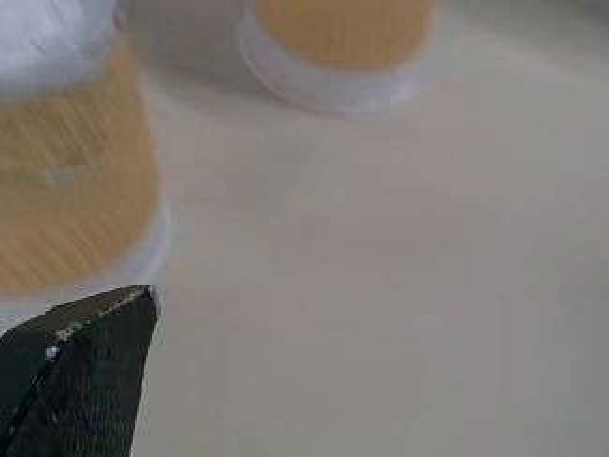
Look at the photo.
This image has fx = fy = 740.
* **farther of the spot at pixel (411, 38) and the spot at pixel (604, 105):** The spot at pixel (604, 105)
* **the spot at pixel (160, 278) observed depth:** 9.1 in
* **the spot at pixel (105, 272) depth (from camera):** 8.4 in
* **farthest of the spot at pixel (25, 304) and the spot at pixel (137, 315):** The spot at pixel (25, 304)
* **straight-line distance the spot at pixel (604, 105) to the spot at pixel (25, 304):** 9.4 in
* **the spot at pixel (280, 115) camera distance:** 10.9 in
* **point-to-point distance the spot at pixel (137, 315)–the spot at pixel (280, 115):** 7.4 in
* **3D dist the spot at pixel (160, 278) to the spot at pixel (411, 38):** 4.8 in
